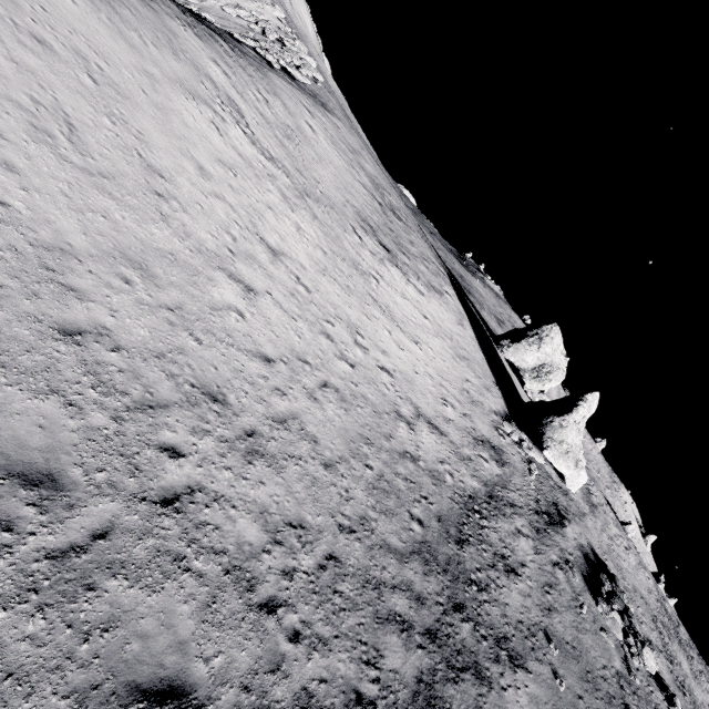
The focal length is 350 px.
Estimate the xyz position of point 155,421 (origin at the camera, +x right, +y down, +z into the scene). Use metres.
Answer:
(-4.52, 1.52, 8.06)

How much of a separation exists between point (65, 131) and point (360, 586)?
14.9m

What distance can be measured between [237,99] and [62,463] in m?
18.9

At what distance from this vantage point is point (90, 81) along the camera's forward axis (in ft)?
35.3

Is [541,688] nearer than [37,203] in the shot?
No

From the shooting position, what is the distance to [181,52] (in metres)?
15.5

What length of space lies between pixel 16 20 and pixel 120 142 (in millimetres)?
3341

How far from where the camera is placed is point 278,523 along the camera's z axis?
9.27 meters

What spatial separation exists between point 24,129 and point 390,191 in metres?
34.8

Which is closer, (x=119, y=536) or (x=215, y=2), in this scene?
(x=119, y=536)

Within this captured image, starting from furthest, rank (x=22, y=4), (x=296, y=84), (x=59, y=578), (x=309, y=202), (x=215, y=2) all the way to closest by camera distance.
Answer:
(x=215, y=2) → (x=296, y=84) → (x=309, y=202) → (x=22, y=4) → (x=59, y=578)

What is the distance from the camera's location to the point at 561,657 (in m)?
15.0

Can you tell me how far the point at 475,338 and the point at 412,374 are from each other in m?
16.0

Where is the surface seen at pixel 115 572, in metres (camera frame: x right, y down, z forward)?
(-4.14, 3.78, 6.15)

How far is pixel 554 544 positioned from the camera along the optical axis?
20.6m

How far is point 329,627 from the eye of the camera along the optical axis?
8.78 m

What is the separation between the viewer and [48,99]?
936cm

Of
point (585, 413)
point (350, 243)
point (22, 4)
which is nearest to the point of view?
point (22, 4)

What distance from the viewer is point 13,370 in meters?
6.35

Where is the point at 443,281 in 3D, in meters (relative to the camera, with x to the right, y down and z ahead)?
(8.98, -7.30, 35.69)

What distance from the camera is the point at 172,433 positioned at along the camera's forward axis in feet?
27.0

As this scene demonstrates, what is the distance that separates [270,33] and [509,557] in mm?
54686

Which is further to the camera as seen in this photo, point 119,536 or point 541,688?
point 541,688
